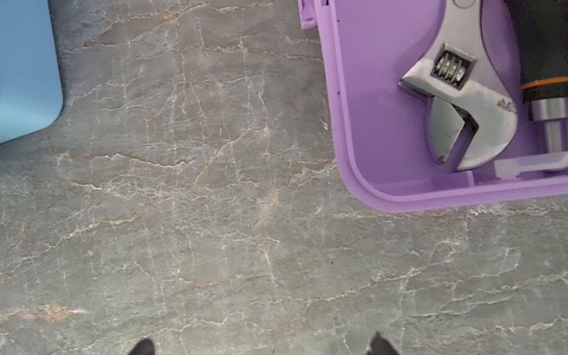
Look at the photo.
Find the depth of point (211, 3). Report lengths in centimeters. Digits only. 24.9
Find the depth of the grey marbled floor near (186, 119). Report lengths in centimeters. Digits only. 24.6
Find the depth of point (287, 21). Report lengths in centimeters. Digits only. 24.2
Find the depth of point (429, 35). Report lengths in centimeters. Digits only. 23.0
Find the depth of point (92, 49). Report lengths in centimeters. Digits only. 25.7
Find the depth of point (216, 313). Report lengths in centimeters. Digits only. 23.7
